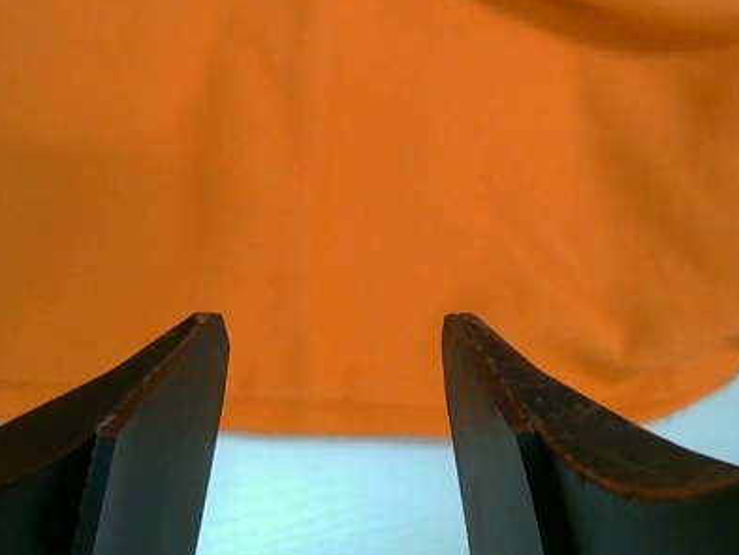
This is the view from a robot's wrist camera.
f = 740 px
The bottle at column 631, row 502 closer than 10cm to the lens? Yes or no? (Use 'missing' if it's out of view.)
missing
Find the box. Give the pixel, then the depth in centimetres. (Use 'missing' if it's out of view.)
missing
